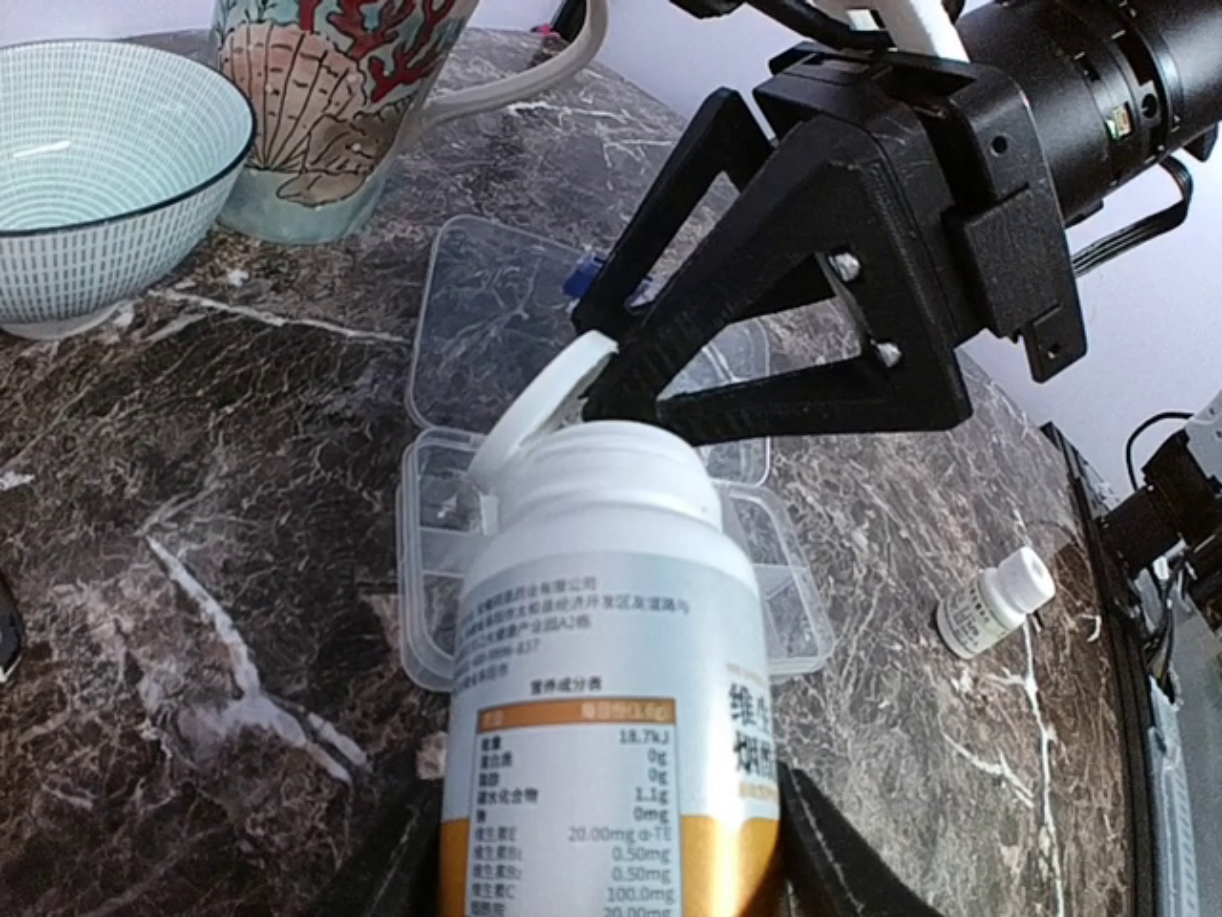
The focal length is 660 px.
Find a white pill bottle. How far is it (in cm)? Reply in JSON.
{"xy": [613, 755], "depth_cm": 6.9}
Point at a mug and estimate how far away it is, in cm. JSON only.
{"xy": [337, 75], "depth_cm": 15.9}
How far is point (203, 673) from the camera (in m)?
0.115
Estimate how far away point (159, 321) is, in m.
0.160
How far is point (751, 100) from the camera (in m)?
0.612
